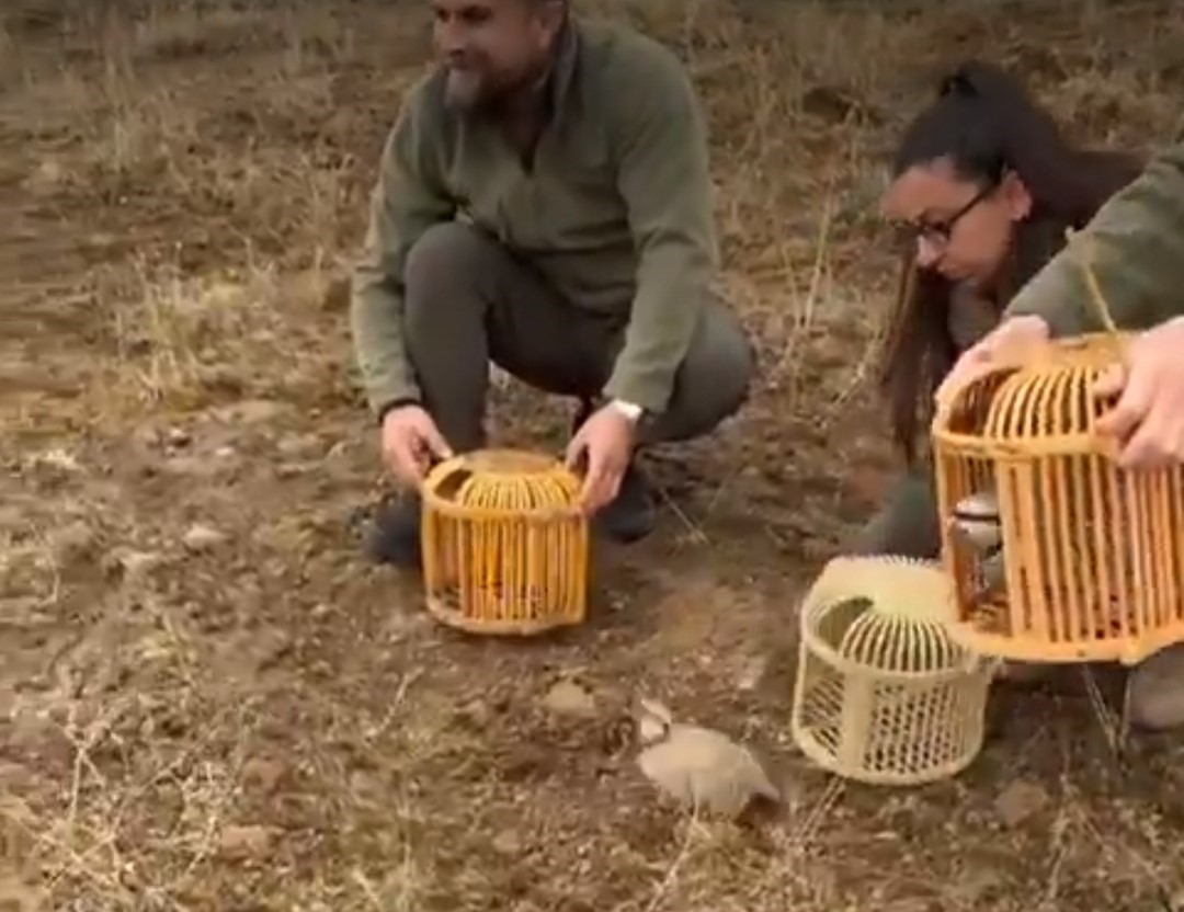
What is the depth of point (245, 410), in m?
3.615
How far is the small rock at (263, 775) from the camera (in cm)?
261.7
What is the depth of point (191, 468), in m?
3.411
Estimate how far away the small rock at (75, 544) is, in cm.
314.1
